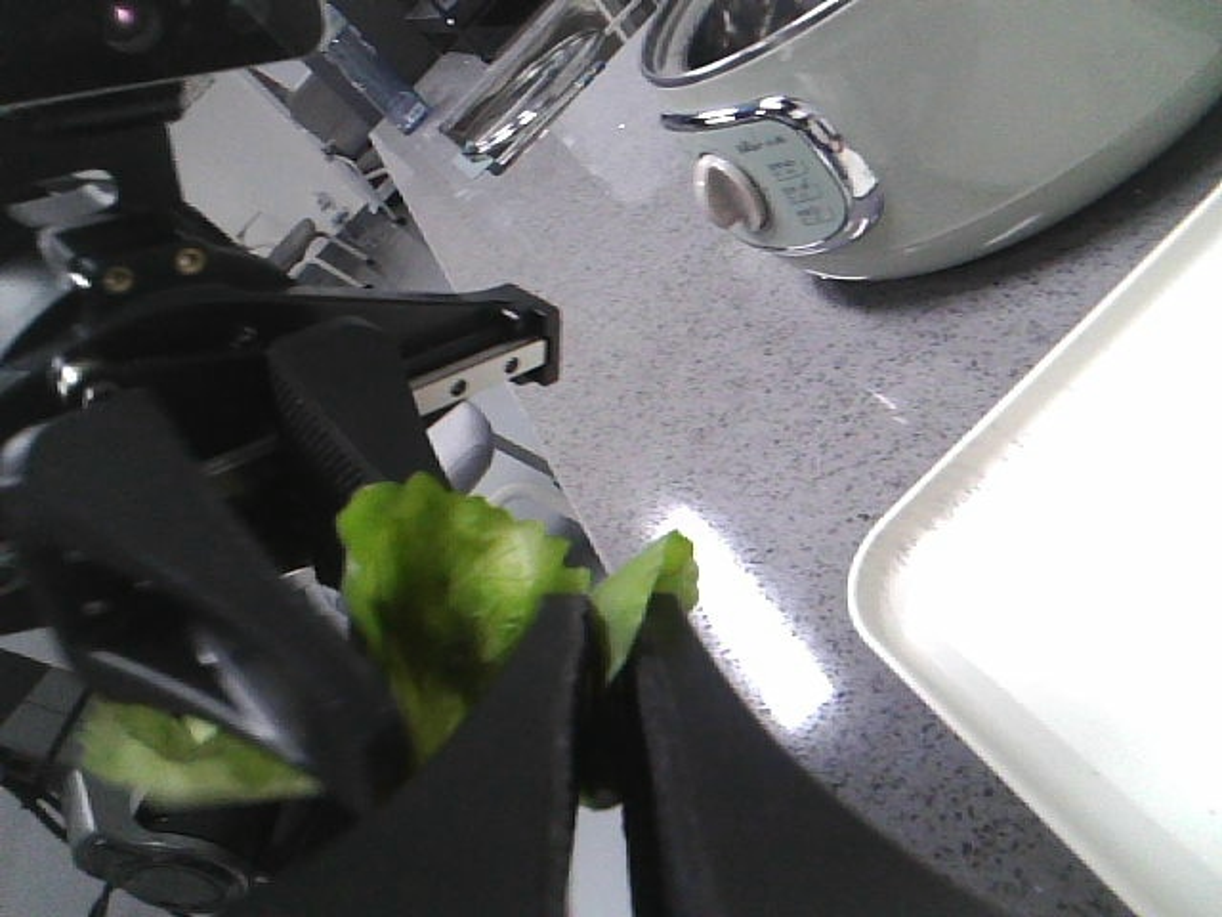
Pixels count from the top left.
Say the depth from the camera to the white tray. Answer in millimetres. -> Its depth is about 278 mm.
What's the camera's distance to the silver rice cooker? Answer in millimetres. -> Maybe 347 mm.
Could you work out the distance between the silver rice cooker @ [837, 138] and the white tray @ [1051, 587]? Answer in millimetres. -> That's roughly 173 mm.
